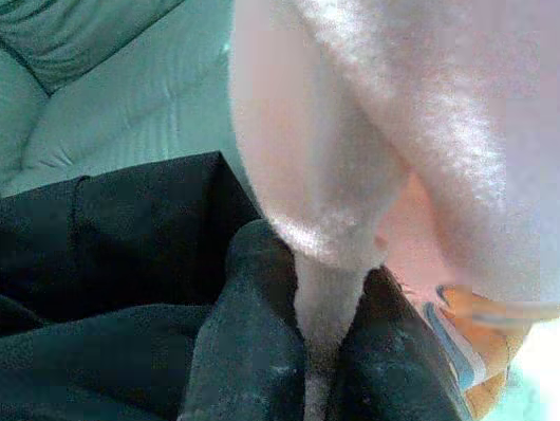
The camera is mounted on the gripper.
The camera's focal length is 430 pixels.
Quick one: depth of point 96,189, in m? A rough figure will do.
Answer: 0.22
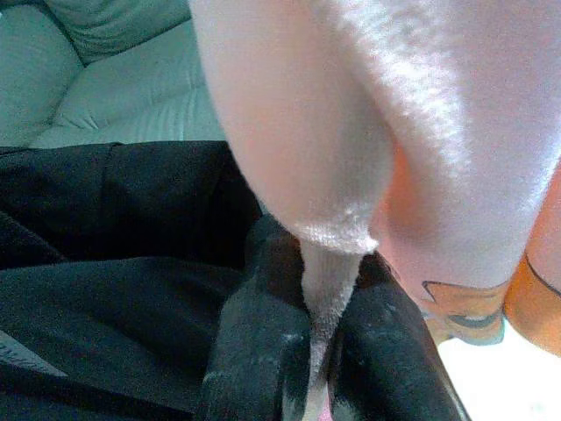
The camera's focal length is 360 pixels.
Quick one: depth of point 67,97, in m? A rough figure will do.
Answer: 0.83
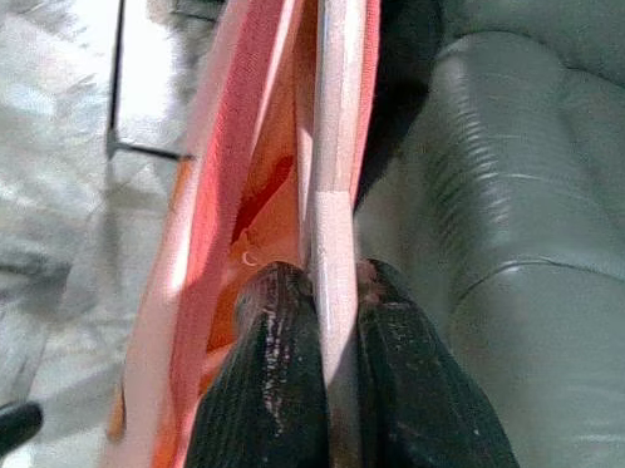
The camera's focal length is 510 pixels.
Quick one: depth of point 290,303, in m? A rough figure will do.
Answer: 0.08
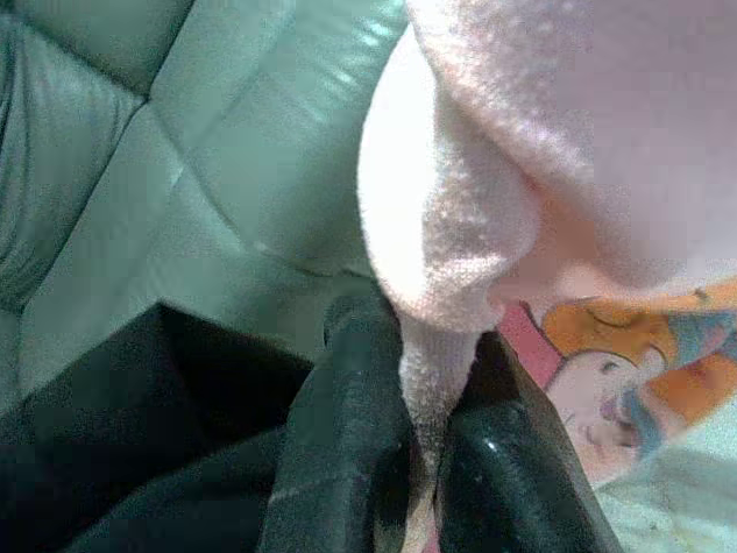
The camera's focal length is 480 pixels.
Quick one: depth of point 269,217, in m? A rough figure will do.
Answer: 0.55
